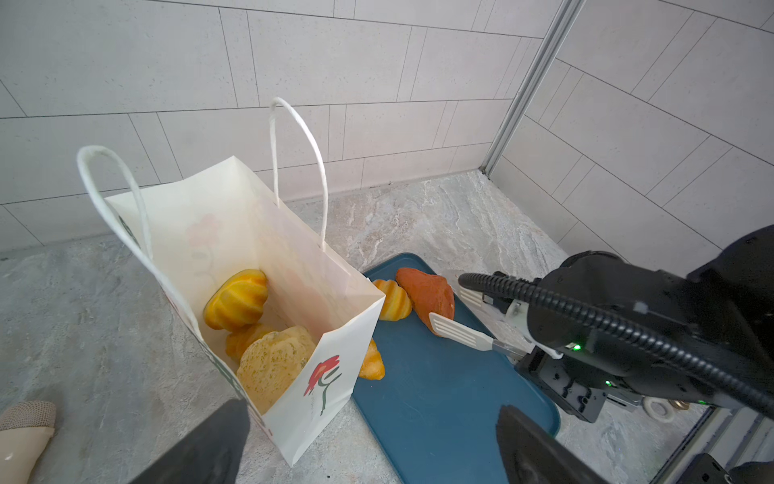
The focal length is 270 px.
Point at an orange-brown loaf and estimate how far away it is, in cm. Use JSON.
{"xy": [428, 289], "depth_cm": 48.6}
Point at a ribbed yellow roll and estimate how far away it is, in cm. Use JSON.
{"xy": [396, 308], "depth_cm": 45.9}
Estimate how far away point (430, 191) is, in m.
0.760
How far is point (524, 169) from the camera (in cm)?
81.3
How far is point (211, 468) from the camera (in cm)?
7.1
